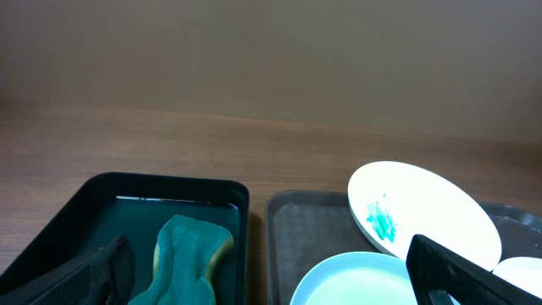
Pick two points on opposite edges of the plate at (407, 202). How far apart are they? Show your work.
Actual span ~ 18.4 cm
Opposite edges: (350, 205), (492, 222)
Span in pixels = sqrt((492 - 350)**2 + (222 - 205)**2) = 143 px
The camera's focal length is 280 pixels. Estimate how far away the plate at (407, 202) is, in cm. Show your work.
Depth = focal length * actual span / span in pixels = 280 * 18.4 / 143 = 36.0 cm
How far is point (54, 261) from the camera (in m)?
0.255
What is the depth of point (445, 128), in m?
0.653
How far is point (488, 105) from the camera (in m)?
0.627
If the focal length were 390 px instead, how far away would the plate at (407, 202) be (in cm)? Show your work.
Depth = focal length * actual span / span in pixels = 390 * 18.4 / 143 = 50.2 cm
